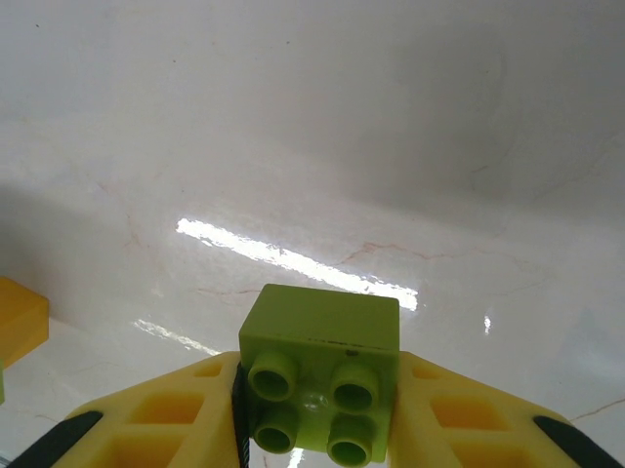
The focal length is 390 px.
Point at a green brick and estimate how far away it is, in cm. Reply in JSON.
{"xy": [319, 350], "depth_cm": 7.4}
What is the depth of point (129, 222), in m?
0.172
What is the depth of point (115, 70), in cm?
14.6
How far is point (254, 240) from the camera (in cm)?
15.6
